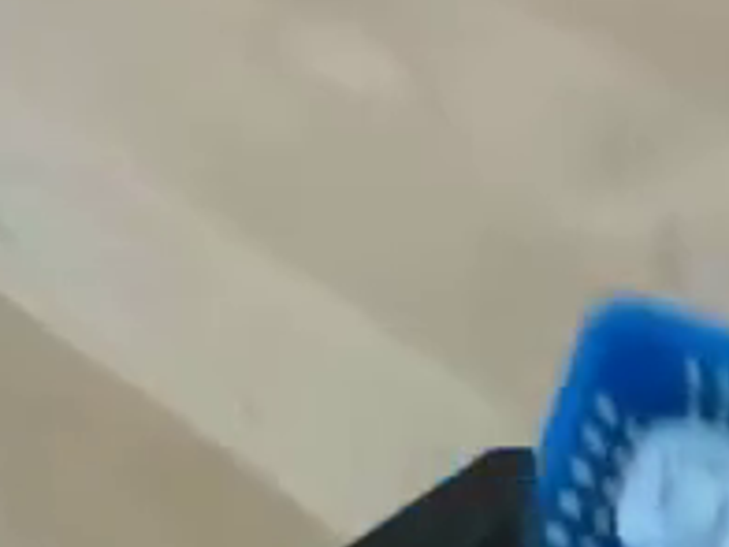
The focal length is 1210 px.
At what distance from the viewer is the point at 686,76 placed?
0.297 metres

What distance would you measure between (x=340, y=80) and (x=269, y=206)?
0.039 metres

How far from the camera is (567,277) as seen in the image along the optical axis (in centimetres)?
29.5

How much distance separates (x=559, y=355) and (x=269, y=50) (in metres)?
0.118

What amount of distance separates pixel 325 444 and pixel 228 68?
0.107m

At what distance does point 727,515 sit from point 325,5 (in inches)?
7.06

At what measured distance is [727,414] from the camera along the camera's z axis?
24.8 centimetres

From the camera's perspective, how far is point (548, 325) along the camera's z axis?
0.963 ft

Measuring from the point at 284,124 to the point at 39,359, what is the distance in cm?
8.8

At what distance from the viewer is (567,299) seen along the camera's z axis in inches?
11.55

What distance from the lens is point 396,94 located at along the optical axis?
12.70 inches

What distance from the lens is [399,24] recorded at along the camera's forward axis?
32.8cm

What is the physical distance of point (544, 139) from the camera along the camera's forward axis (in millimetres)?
306

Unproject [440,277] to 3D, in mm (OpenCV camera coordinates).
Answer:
(20, 1, 306)

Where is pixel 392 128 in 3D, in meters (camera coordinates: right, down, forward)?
(0.009, -0.038, 0.321)

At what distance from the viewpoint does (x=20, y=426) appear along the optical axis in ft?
1.095

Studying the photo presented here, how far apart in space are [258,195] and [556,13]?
9.1 cm

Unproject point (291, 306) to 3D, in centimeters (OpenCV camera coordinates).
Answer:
(-1.7, 0.9, 31.7)
